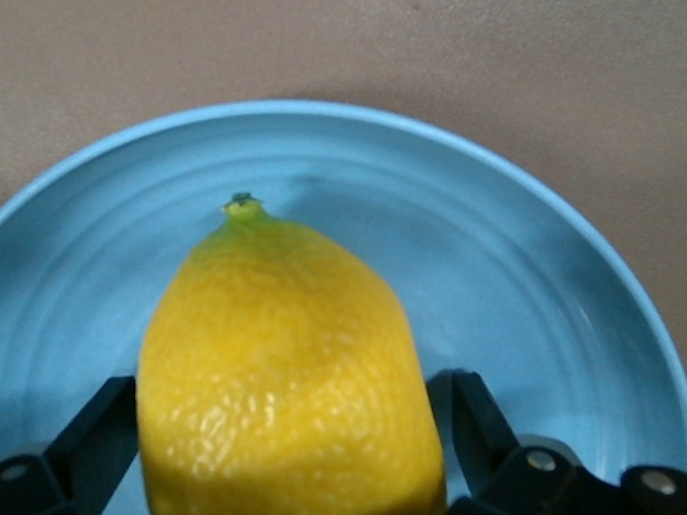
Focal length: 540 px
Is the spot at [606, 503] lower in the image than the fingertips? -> Yes.
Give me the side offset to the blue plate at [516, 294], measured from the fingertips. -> 0.057 metres right.
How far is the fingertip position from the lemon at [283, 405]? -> 0.075 metres.
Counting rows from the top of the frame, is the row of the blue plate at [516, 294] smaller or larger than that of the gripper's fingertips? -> Smaller.
